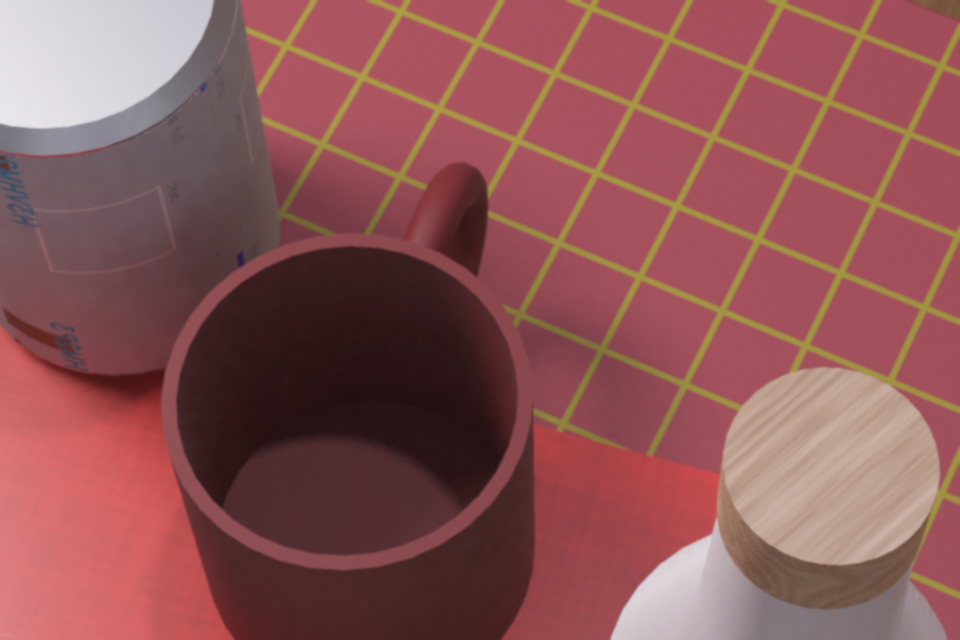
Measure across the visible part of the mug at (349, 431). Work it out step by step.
Actual size ~ 7.4 cm
Edge pixels: (175, 473), (531, 388)
Size in pixels = sqrt((531 - 175)**2 + (473 - 388)**2) = 366 px
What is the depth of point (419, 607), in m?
0.565
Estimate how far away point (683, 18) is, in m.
0.692
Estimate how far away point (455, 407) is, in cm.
62.8
